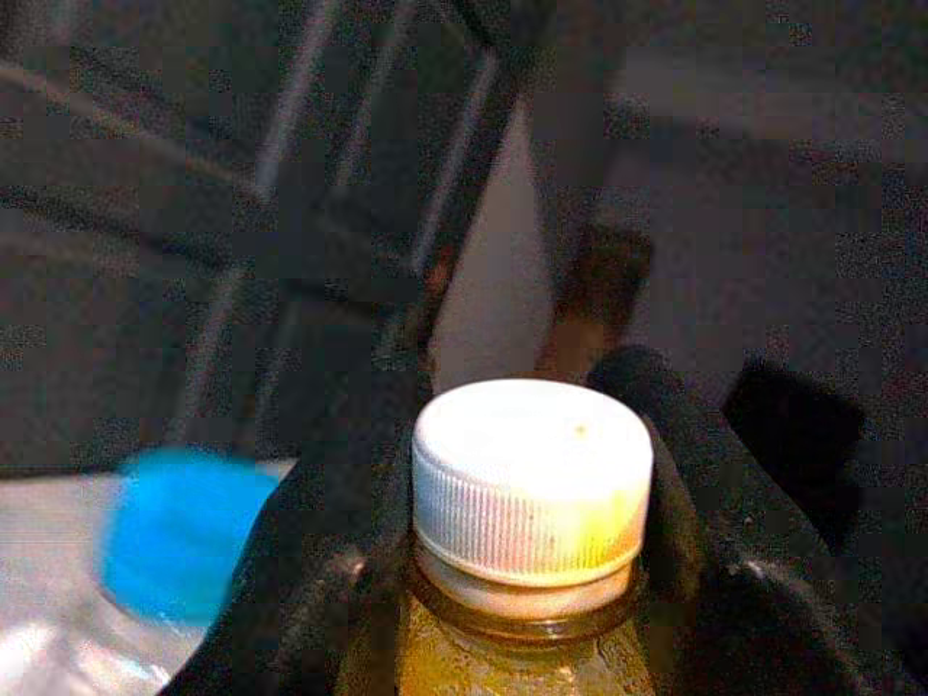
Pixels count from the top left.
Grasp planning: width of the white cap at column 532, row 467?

Approximately 0.025 meters

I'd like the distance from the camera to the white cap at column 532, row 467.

Approximately 0.060 meters

